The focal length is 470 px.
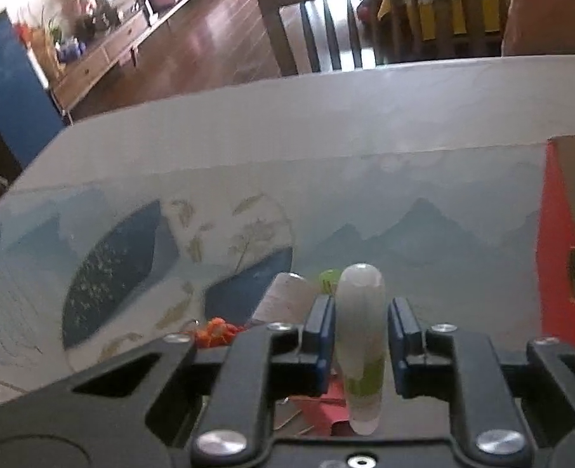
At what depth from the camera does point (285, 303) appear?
30.8 centimetres

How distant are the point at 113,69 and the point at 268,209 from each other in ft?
10.403

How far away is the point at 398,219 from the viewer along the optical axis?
15.02 inches

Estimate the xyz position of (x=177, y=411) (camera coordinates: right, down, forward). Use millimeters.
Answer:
(-20, 31, 78)

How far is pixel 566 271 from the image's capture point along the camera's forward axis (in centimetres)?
18.8

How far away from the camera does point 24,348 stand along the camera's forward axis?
416 millimetres

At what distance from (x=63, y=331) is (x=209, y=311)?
0.161m

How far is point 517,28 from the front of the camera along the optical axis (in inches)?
32.28

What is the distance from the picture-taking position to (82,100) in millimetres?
2814

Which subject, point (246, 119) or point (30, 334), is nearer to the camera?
point (30, 334)

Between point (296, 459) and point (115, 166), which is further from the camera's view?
point (115, 166)

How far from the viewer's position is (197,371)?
0.294 feet

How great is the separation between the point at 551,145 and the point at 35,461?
26.9cm

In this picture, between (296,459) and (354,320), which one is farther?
(354,320)

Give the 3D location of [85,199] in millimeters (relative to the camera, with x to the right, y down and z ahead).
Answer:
(-260, -39, 565)

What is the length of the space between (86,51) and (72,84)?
0.307m

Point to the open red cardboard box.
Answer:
[558, 246]

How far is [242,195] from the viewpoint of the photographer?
467mm
